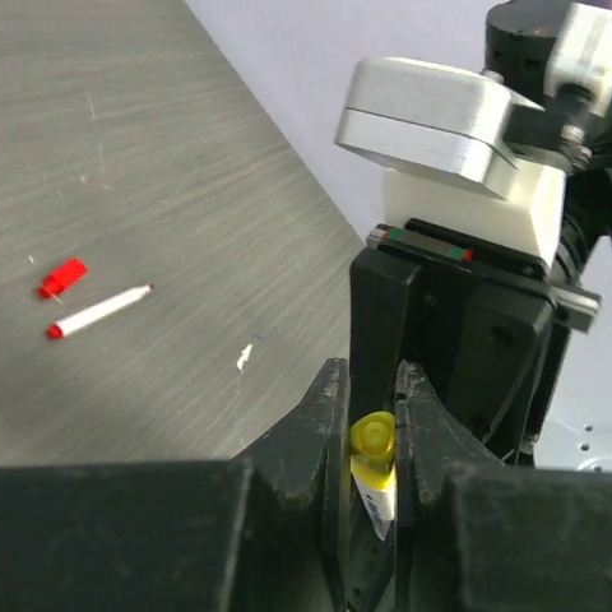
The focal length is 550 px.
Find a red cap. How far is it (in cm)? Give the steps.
Location: (64, 276)
Edges: (40, 295), (83, 263)
Size in pixels = sqrt((83 - 40)**2 + (295 - 263)**2) = 54 px
Actual size ~ 3.4 cm
Depth = focal length * actual size / size in pixels = 550 * 3.4 / 54 = 34.6 cm
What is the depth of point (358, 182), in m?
0.674
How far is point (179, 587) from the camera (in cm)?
3.2
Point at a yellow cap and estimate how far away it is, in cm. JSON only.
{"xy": [371, 437], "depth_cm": 12.9}
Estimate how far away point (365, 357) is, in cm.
18.6
